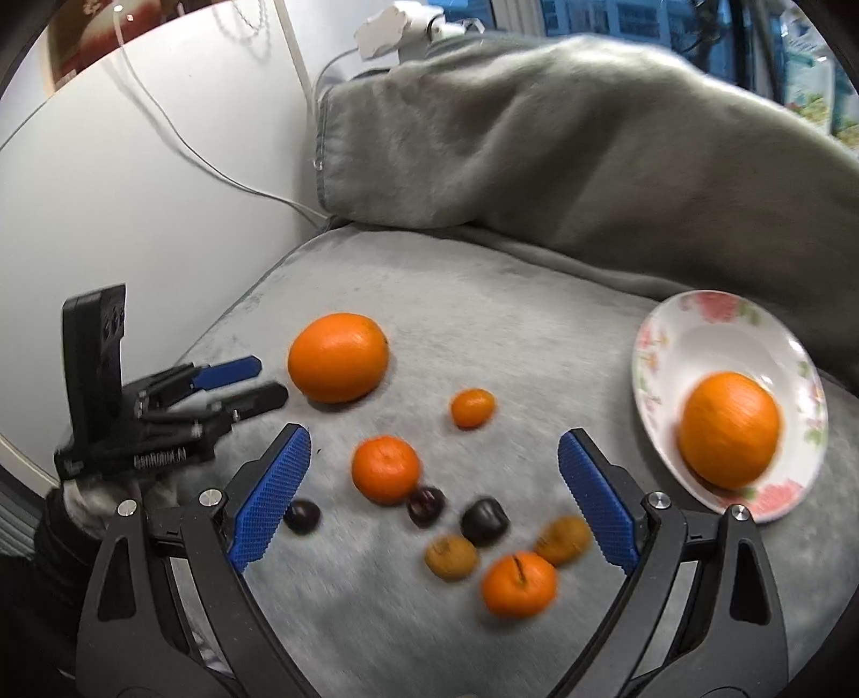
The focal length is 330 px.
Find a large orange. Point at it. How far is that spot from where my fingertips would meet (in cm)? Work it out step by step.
Where the fingertips would meet: pixel (434, 430), depth: about 12.9 cm
Large orange: pixel (338, 357), depth: about 21.3 cm
Forward = object depth - fingertip depth = 21.3 - 12.9 = 8.4 cm
Right of the fingertips: about -6.3 cm
Down from the fingertips: about -2.5 cm
Straight-line distance = sqrt(forward^2 + right^2 + down^2) = sqrt(8.4^2 + (-6.3)^2 + (-2.5)^2) = 10.8 cm
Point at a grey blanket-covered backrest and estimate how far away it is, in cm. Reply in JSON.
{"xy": [604, 153], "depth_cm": 20.2}
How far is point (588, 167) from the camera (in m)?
0.219
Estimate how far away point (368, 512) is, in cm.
18.0
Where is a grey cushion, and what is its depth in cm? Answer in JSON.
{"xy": [350, 597], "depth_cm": 14.3}
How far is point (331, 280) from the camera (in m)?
0.351
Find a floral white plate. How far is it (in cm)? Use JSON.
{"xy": [696, 335], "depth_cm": 19.3}
